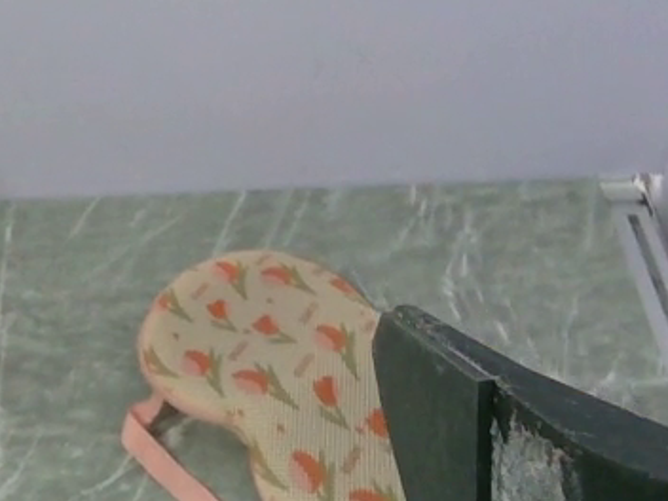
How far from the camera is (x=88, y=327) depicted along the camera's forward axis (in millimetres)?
700

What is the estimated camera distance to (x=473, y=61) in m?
0.720

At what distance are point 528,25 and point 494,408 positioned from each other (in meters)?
0.641

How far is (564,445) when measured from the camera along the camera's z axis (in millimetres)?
86

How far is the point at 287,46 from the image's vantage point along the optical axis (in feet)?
2.294

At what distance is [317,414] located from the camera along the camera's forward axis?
1.932ft

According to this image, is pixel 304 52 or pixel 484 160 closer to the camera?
pixel 304 52

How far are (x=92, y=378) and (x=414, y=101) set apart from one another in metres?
0.367

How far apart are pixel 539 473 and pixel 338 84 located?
26.09 inches

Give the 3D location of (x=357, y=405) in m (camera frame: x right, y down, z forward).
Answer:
(0.013, 0.108, 0.597)

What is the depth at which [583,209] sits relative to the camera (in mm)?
788

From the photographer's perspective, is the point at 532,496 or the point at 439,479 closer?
the point at 532,496

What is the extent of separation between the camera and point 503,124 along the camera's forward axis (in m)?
0.769

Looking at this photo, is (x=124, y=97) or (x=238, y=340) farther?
(x=124, y=97)

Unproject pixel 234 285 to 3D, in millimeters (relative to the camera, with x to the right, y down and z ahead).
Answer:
(-84, 29, 680)

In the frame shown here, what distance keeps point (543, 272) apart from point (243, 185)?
28.2 centimetres

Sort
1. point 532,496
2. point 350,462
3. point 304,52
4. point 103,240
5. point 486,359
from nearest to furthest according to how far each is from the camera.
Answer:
1. point 532,496
2. point 486,359
3. point 350,462
4. point 304,52
5. point 103,240

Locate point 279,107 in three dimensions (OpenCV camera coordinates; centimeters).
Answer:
(-5.1, -12.9, 74.4)

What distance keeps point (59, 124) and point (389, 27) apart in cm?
31.4

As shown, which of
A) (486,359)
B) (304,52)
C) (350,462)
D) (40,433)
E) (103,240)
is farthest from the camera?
(103,240)

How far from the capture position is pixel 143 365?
0.620 meters

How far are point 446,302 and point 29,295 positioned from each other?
1.211 feet

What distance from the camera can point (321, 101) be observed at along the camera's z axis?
74.1 cm
